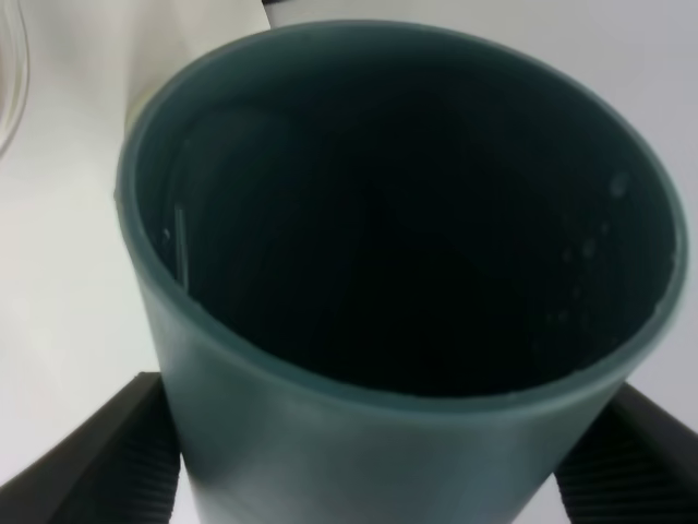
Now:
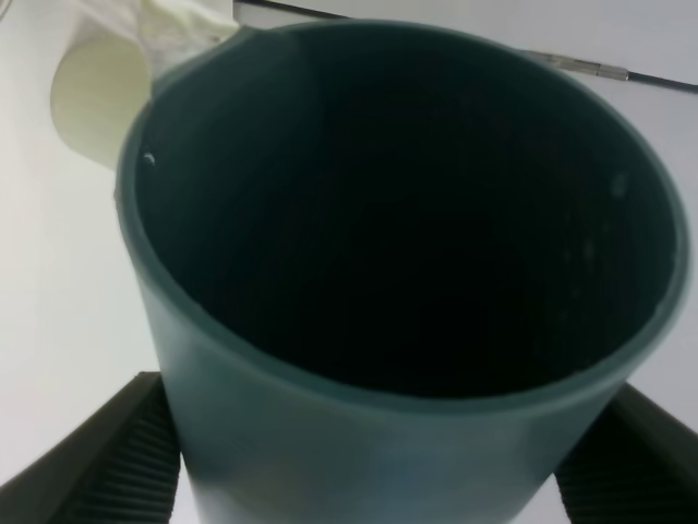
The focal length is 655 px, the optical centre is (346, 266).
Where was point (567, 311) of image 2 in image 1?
moved
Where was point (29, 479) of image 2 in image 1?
on the gripper
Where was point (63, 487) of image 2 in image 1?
on the gripper
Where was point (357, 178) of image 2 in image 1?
[372, 149]
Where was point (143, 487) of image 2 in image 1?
on the gripper
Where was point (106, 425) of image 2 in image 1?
on the gripper
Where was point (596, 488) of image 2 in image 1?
on the gripper
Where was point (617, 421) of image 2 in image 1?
on the gripper
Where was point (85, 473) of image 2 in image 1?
on the gripper
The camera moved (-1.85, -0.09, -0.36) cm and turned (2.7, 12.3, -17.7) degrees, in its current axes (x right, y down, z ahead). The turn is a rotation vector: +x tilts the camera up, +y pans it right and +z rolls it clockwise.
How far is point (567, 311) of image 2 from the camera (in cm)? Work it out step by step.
Same point in image 1: it moved, so can't triangulate
Estimated depth ≈ 11.4 cm
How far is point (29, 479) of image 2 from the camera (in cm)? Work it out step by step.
Same point in image 1: it moves with the camera, so can't triangulate
Estimated depth ≈ 8.1 cm
